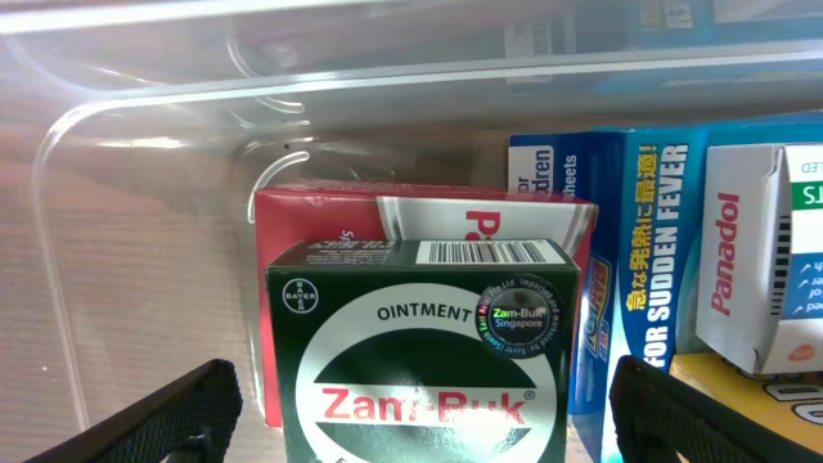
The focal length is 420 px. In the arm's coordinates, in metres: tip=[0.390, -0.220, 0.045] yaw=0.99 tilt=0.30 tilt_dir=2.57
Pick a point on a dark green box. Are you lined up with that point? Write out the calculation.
Dark green box: at (425, 323)
Where the gripper would land: (410, 380)
Error right in the image ~ 0.003 m
Error up in the image ~ 0.017 m
Image right, in the arm's axes = (cos(yaw), sin(yaw)) = (cos(0.99), sin(0.99)) = (0.549, 0.836)
Image up, in the arm's axes = (-sin(yaw), cos(yaw)) = (-0.836, 0.549)
Move = error right * image right + error up * image up = 0.003 * (0.549, 0.836) + 0.017 * (-0.836, 0.549) = (-0.013, 0.012) m
Target = tip + move = (0.390, -0.220) + (-0.013, 0.012) = (0.377, -0.208) m
Length of the move = sqrt((-0.013)**2 + 0.012**2) = 0.018 m
Lined up (within 0.02 m)? 0.018 < 0.02, so yes
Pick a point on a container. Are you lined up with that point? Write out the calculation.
Container: at (184, 102)
Where the gripper would land: (410, 380)
Error right in the image ~ -0.077 m
Error up in the image ~ 0.069 m
Image right, in the arm's axes = (cos(yaw), sin(yaw)) = (cos(0.99), sin(0.99)) = (0.549, 0.836)
Image up, in the arm's axes = (-sin(yaw), cos(yaw)) = (-0.836, 0.549)
Move = error right * image right + error up * image up = -0.077 * (0.549, 0.836) + 0.069 * (-0.836, 0.549) = (-0.100, -0.026) m
Target = tip + move = (0.390, -0.220) + (-0.100, -0.026) = (0.290, -0.246) m
Length of the move = sqrt((-0.100)**2 + (-0.026)**2) = 0.103 m
Lined up (within 0.02 m)? 0.103 >= 0.02, so no
